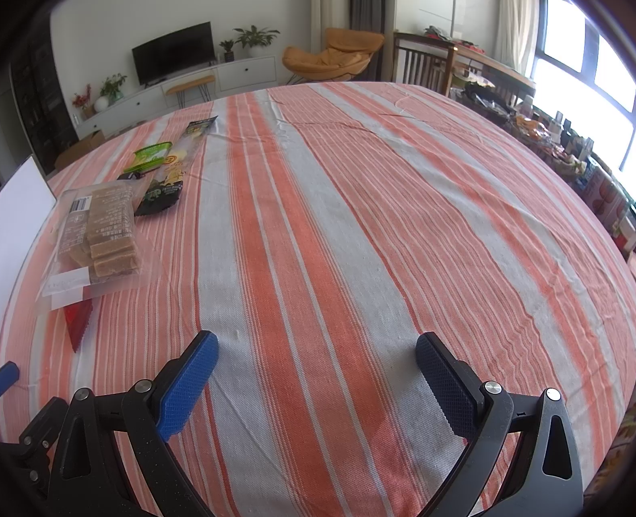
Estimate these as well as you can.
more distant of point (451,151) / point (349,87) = point (349,87)
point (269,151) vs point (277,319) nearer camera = point (277,319)
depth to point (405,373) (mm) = 105
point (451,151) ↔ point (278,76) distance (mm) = 2671
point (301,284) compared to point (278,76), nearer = point (301,284)
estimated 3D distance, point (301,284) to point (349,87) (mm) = 472
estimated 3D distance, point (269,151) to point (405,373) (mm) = 228
